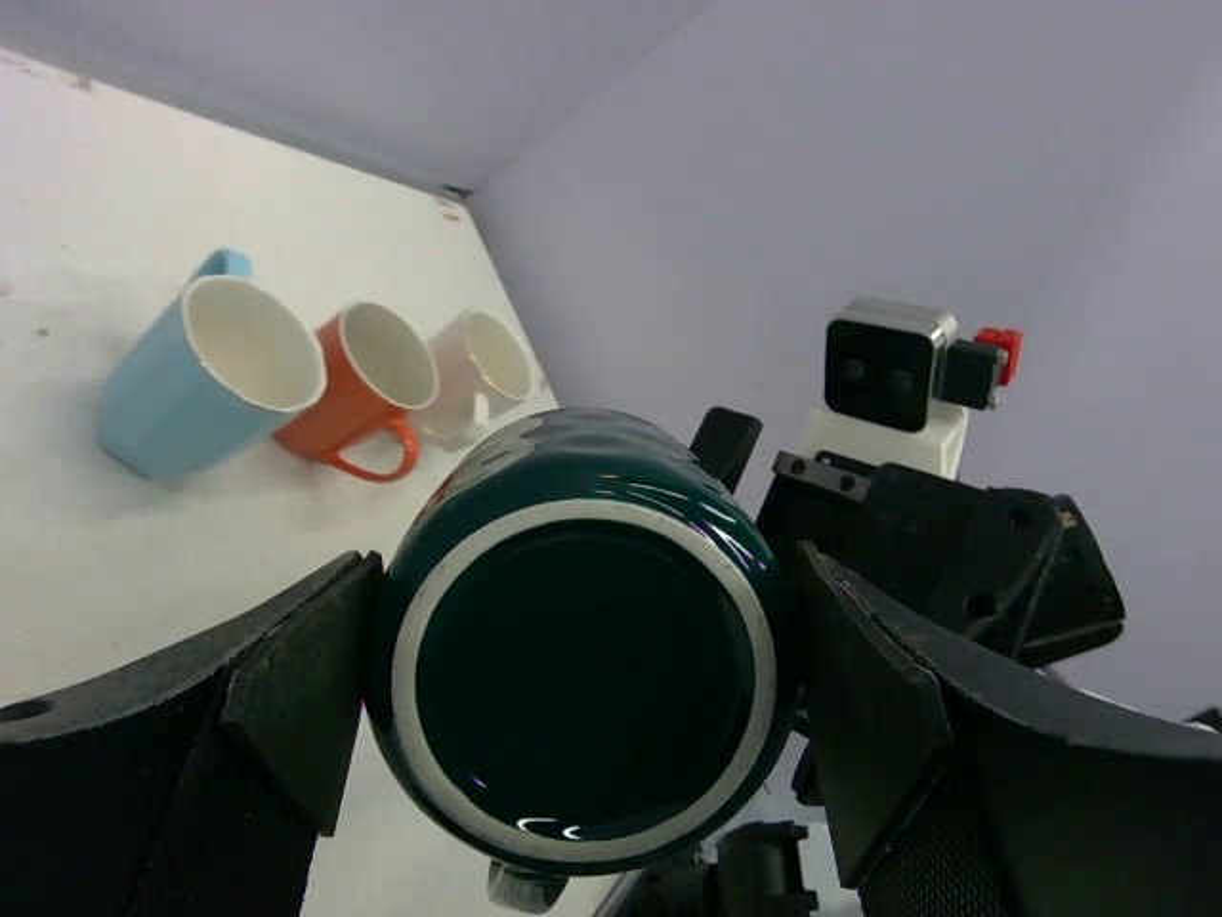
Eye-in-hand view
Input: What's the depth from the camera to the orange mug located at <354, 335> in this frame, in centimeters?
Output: 50.6 centimeters
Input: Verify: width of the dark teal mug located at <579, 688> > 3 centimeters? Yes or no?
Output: Yes
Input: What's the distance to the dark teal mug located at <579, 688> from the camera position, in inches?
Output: 5.0 inches
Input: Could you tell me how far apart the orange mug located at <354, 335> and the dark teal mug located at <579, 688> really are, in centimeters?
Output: 43.6 centimeters
